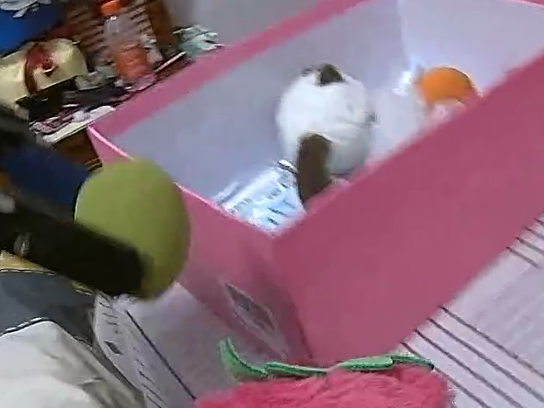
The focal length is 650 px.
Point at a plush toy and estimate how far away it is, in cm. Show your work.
Position in the image: (324, 107)
Endpoints: (282, 144), (373, 113)
Span in pixels = √((373 - 282)² + (144 - 113)²) = 96 px
Physical span ≈ 6.1 cm
Distance = focal length · physical span / span in pixels = 650 · 6.1 / 96 = 41.3 cm
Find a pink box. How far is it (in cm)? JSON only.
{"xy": [388, 245], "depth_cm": 29.2}
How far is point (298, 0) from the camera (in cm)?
146.7
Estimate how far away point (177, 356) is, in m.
0.366
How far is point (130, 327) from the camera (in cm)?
40.8
